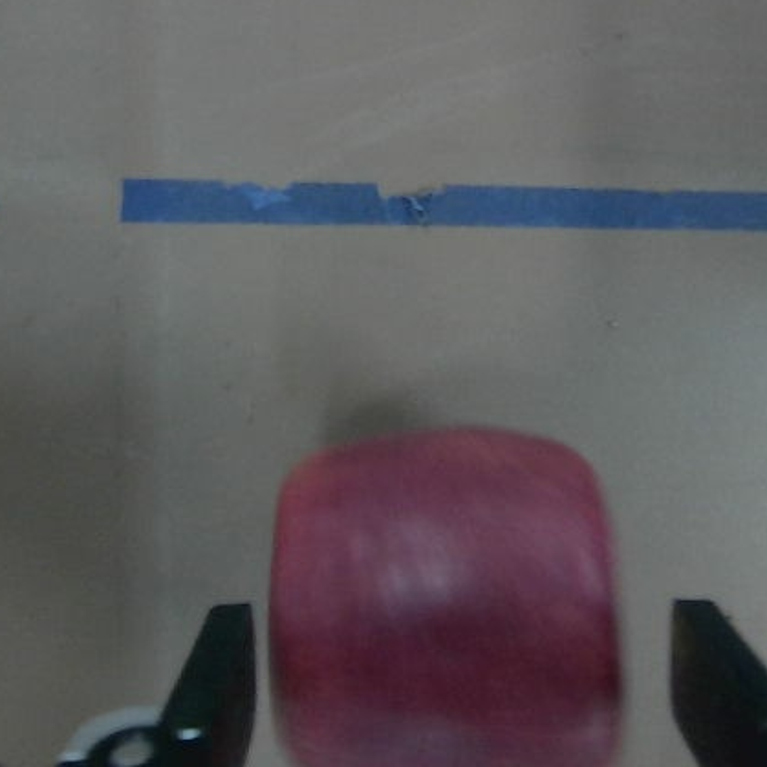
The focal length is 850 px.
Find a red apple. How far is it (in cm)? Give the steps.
Position in the image: (443, 603)
Opposite edges: (271, 598), (612, 598)
Apparent size = 612 - 271 = 341 px
True size ≈ 6.4 cm
Distance from the camera = focal length × true size / apparent size = 850 × 6.4 / 341 = 16.0 cm
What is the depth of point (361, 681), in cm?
15.1
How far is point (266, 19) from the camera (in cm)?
19.4
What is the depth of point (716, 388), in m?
0.220
